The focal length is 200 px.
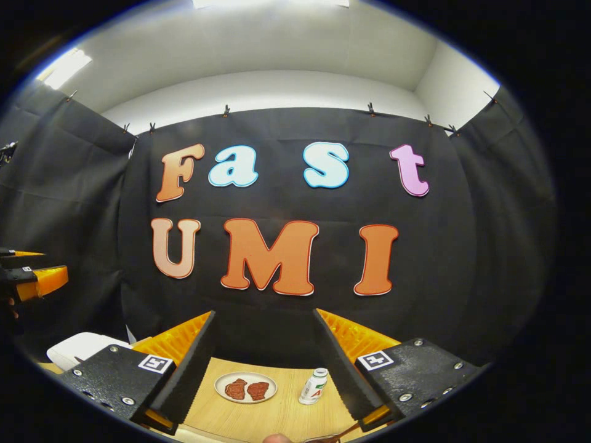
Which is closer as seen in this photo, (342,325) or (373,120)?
(342,325)

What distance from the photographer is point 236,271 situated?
28.59 inches

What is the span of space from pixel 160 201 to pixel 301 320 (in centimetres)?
92.7

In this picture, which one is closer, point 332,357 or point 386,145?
point 332,357

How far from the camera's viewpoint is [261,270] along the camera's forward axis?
2.365ft

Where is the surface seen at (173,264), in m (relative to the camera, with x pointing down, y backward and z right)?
(0.233, -0.772, -0.561)

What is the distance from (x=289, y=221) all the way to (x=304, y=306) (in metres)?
0.378

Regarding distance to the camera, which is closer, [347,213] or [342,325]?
[342,325]

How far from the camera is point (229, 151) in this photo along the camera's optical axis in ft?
2.779

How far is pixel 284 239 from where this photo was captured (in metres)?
0.737

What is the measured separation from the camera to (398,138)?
2.670 ft

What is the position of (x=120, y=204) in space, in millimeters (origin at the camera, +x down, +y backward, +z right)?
(-129, -847, -1053)

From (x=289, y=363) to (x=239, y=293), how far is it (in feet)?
1.421

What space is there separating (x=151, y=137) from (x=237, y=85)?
2.558 feet

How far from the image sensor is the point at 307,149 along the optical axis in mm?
824

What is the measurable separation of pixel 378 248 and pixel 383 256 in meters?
0.042

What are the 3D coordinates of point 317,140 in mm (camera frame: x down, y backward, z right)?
(-416, -829, 115)

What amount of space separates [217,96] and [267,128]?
27.60 inches

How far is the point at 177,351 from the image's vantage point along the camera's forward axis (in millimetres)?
73

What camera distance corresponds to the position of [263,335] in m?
0.676

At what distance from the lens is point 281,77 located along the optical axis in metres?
1.120

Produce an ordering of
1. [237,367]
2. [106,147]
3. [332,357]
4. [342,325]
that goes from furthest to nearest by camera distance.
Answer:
[106,147] > [237,367] > [342,325] > [332,357]

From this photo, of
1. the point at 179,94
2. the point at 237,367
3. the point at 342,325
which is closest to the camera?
the point at 342,325
